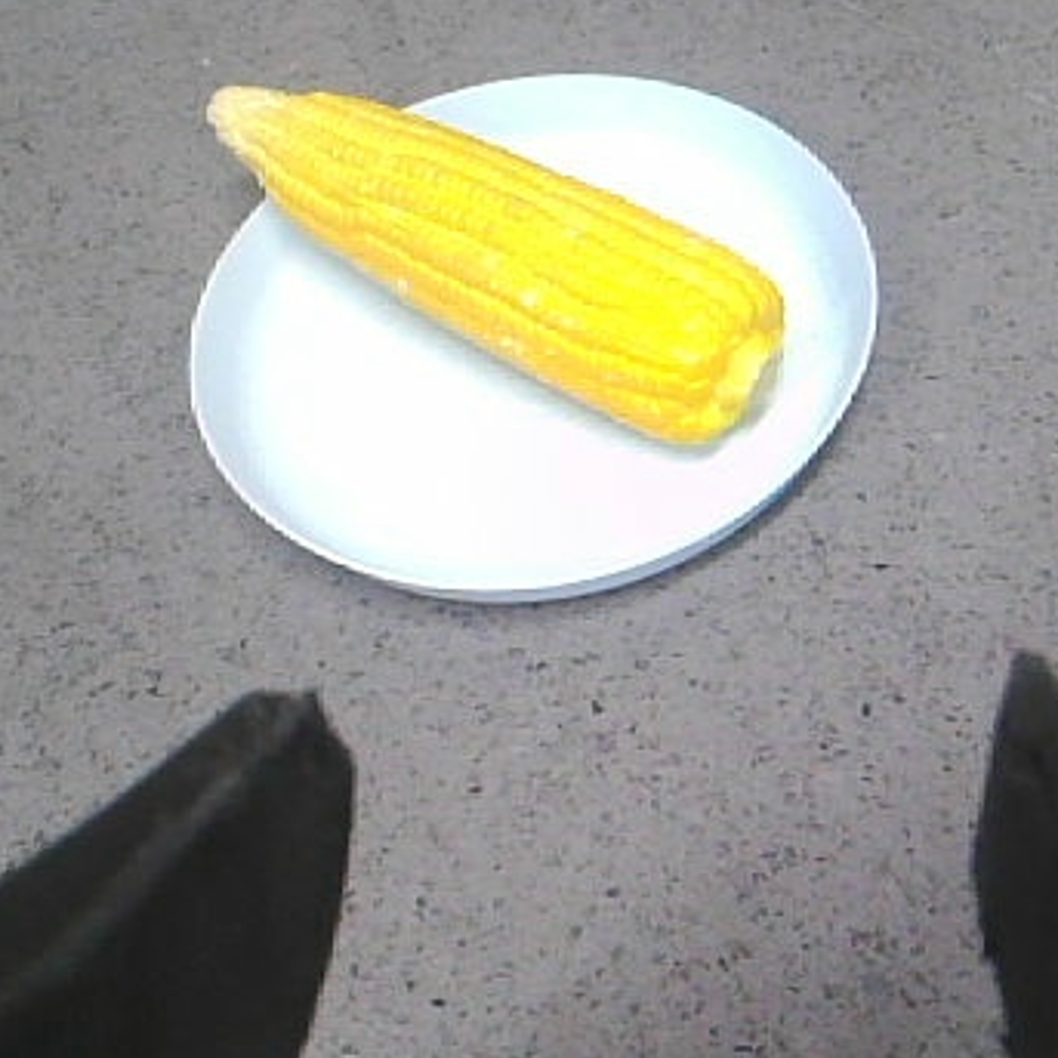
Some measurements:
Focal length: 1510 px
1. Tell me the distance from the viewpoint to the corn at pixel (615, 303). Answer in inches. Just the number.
14.2
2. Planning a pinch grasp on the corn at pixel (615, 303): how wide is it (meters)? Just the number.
0.046
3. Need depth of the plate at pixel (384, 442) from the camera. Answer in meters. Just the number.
0.399
